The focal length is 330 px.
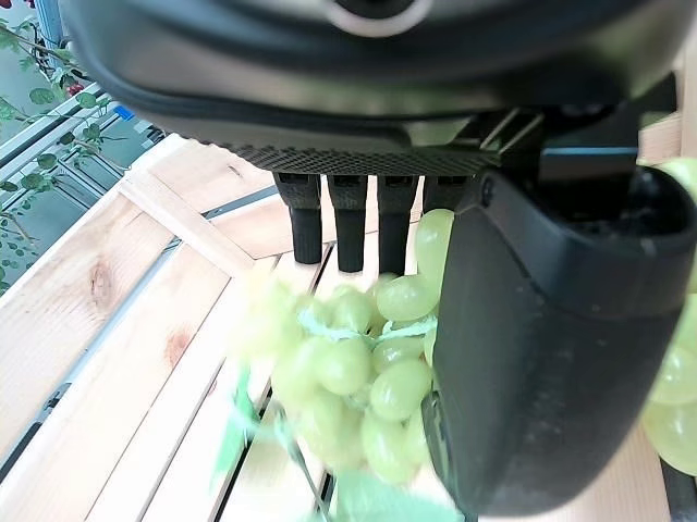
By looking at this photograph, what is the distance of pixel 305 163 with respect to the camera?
80 millimetres

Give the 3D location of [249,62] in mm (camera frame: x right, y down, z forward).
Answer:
(-16, -29, 46)

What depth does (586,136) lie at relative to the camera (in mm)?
52

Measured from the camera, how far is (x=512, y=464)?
0.203 feet

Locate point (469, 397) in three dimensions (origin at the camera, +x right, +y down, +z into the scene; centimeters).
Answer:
(2.3, 2.7, 7.3)

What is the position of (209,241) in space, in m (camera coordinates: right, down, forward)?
(-0.160, -0.033, 0.336)

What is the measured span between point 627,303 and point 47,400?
0.35 meters

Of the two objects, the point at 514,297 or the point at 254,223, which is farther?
the point at 254,223

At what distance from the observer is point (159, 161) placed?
29.2 centimetres

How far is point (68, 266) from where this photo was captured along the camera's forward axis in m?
0.26

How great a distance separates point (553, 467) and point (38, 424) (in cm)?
32.4

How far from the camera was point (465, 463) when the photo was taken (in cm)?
7.4

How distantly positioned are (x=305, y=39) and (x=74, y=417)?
319 millimetres

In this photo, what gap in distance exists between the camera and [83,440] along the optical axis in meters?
0.24

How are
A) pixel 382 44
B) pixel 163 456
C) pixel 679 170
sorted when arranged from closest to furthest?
pixel 382 44
pixel 679 170
pixel 163 456

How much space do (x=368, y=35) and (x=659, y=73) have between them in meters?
0.04

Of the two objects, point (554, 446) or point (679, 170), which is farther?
point (679, 170)

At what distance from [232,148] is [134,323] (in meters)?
0.29

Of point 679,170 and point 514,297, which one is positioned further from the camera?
point 679,170

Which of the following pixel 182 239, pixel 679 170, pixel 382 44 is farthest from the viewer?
pixel 182 239

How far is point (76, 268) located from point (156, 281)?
0.06 metres

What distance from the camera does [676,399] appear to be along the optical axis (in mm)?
93

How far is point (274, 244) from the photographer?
0.34 meters
